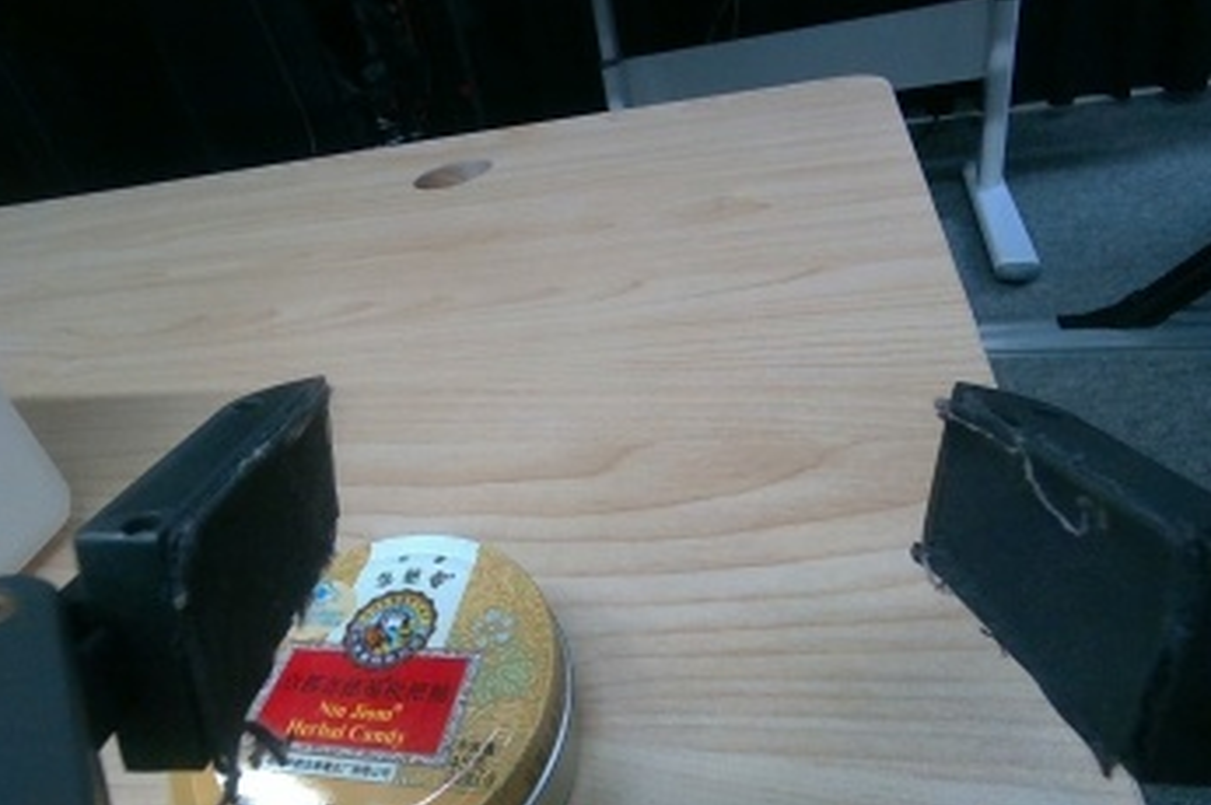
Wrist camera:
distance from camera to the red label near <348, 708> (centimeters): 13
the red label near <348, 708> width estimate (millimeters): 14
